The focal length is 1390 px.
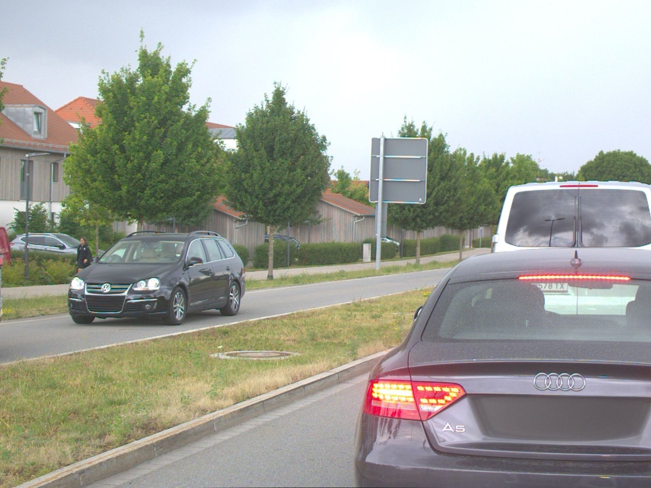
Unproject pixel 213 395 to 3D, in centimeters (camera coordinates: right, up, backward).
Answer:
(-93, -125, -1153)

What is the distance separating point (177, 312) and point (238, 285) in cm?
248

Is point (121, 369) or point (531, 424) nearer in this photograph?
point (531, 424)

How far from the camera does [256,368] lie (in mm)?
14212

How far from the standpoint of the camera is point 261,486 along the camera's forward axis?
8.38 meters

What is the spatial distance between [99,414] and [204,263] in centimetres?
1160

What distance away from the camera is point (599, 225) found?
1366 centimetres

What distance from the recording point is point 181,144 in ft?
125

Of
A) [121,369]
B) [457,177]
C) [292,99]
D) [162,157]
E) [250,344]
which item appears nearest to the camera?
[121,369]

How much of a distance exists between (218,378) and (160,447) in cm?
404

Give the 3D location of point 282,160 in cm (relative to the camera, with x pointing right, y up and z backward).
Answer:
(-157, 299, -5031)

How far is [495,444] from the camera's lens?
4.92 metres

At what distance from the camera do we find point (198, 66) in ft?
130

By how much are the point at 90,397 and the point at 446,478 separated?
22.4ft

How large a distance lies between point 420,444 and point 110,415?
215 inches

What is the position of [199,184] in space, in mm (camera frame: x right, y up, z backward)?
(-3469, 1620, -38179)

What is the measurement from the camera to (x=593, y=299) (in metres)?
5.53

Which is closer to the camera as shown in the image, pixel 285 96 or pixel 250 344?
pixel 250 344

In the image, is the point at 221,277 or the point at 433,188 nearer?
the point at 221,277

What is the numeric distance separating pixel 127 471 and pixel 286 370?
5.24m

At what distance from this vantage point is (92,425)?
10.1 meters

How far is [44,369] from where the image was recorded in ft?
44.6

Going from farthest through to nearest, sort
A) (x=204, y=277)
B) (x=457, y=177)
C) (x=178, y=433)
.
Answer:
(x=457, y=177), (x=204, y=277), (x=178, y=433)
